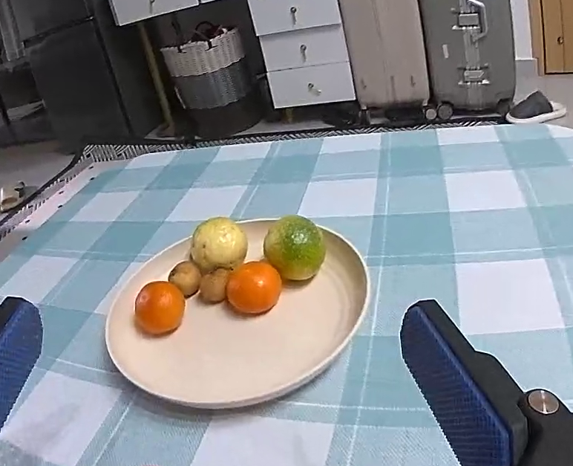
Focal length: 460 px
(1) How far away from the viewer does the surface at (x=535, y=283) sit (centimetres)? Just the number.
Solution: 31.5
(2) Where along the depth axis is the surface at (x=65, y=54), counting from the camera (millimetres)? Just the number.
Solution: 1955
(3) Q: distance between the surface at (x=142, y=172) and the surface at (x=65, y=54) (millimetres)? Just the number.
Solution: 1765
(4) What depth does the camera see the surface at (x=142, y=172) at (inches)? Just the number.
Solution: 25.4
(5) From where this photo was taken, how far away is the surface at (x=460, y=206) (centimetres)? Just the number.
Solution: 42.1
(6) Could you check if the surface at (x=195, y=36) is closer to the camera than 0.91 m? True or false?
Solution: false
